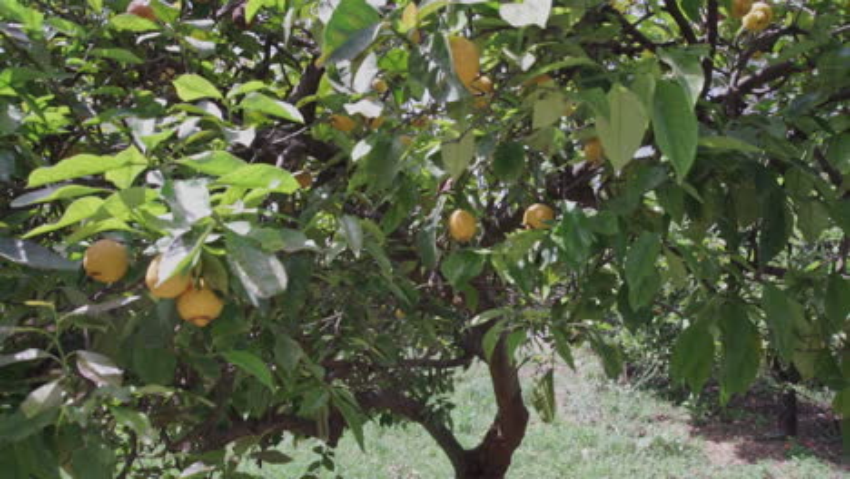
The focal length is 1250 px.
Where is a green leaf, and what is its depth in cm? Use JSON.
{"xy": [84, 167], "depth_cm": 170.7}
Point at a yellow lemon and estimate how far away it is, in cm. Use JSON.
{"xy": [465, 58], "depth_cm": 176.4}
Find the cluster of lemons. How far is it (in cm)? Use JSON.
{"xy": [169, 289], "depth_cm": 169.7}
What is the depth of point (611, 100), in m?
1.701
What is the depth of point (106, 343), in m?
2.041
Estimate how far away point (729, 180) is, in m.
2.321
